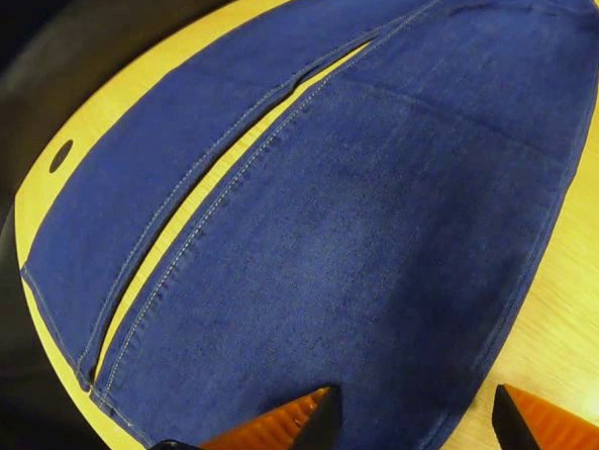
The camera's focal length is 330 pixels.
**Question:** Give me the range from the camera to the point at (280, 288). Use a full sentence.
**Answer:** From the viewpoint of this photo, the point at (280, 288) is 15.2cm away.

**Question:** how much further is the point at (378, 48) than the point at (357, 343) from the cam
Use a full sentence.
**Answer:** The range offset of the point at (378, 48) beyond the point at (357, 343) is 8.5cm.

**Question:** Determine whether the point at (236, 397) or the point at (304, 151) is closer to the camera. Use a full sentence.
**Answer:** Between the point at (236, 397) and the point at (304, 151), the lens is nearest to the point at (236, 397).

